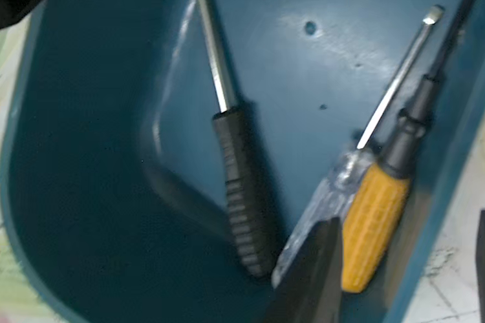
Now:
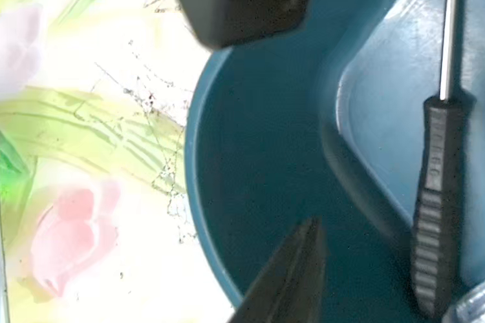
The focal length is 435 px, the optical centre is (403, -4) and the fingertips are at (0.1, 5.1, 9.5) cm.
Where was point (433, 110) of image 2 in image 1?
[217, 121]
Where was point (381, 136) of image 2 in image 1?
[201, 159]
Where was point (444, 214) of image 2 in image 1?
[245, 194]
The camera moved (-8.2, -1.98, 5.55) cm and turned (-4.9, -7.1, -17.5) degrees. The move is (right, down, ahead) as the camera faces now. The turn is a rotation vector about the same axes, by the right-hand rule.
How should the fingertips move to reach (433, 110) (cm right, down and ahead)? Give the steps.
In image 1: (217, 121)
Lens distortion: small
Without the rotation = (217, 121) rotated by (4.9, 7.1, 17.5) degrees = (258, 28)
Parallax in x = 258 - 433 = -175 px
Pixels from centre = 258 - 403 = -145 px
Depth = (focal length * move right - pixels from centre * move ahead) / parallax = (435 * (-8.2) - (-145) * 5.55) / (-175) = (-3567 - (-804.75)) / (-175) = -2762.25 / (-175) = 15.8 cm
Right of the camera ~ 1.1 cm
Down from the camera ~ 3.9 cm
Offset = (right, down, depth) - fingertips = (1.1, 3.9, 15.8) - (0.1, 5.1, 9.5) = (1.0, -1.2, 6.3) cm
Between the fingers? no
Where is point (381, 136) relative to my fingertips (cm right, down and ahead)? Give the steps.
In image 1: (201, 159)
Lens distortion: small
Without the rotation = (201, 159) rotated by (4.9, 7.1, 17.5) degrees = (235, 56)
Parallax in x = 235 - 381 = -146 px
Pixels from centre = 235 - 403 = -168 px
Depth = (focal length * move right - pixels from centre * move ahead) / parallax = (435 * (-8.2) - (-168) * 5.55) / (-146) = (-3567 - (-932.4)) / (-146) = -2634.6 / (-146) = 18.0 cm
Right of the camera ~ -0.9 cm
Down from the camera ~ 5.4 cm
Offset = (right, down, depth) - fingertips = (-0.9, 5.4, 18.0) - (0.1, 5.1, 9.5) = (-1.0, 0.3, 8.5) cm
Between the fingers? no
